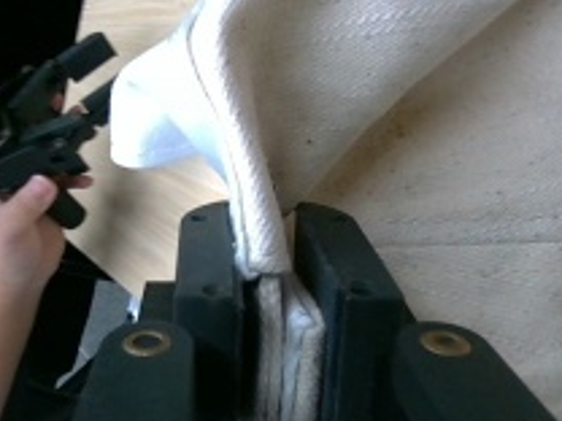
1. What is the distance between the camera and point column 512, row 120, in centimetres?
15.2 cm, roughly.
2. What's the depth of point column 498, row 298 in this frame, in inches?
5.9 in or so.
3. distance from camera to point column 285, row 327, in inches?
Around 3.2 in.
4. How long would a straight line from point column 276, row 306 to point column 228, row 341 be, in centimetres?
roughly 0.9 cm
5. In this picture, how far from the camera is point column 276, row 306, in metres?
I'd say 0.083 m.
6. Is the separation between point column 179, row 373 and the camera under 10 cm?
yes
